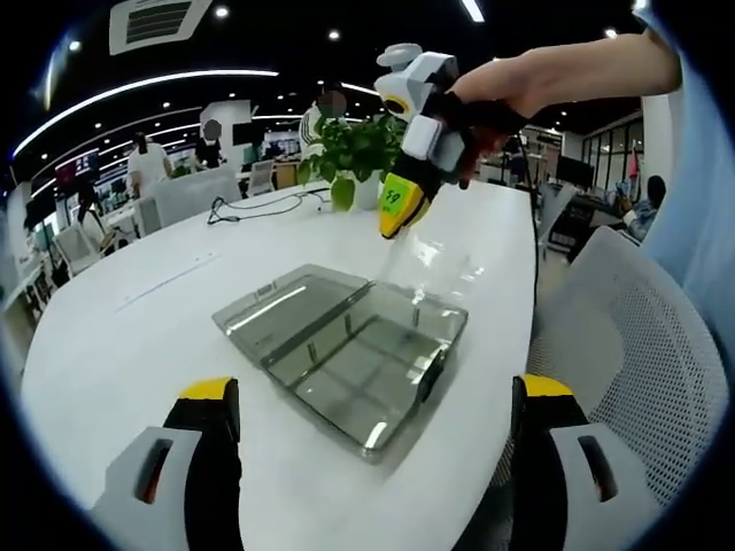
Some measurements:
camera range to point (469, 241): 0.51m.
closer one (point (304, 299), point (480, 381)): Point (480, 381).
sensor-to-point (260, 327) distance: 0.23m.
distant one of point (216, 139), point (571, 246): Point (216, 139).
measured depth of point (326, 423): 0.13m.
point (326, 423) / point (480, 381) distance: 0.15m.
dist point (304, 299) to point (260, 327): 0.07m.
